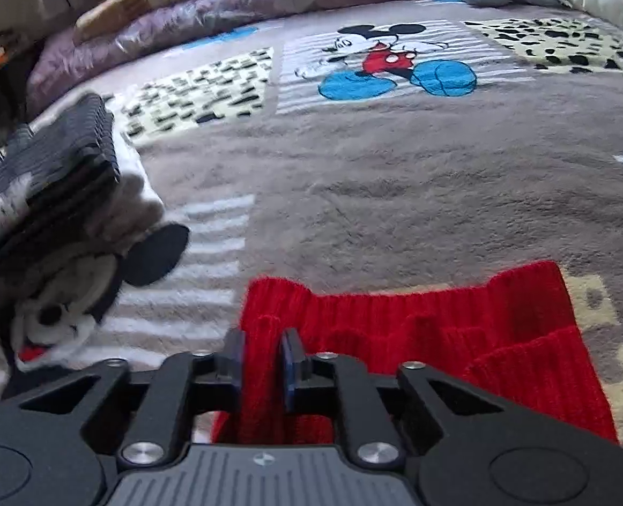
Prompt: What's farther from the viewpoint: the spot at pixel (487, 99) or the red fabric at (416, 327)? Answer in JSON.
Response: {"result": "spot at pixel (487, 99)"}

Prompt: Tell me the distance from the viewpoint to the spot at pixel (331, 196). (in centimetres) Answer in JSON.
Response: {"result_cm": 28.0}

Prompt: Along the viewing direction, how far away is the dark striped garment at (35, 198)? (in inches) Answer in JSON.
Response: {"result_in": 9.6}

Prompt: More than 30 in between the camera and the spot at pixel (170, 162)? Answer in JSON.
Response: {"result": false}

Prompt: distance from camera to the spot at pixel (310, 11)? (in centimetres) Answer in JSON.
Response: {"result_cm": 82.6}

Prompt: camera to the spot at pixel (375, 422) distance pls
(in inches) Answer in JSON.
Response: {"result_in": 2.7}

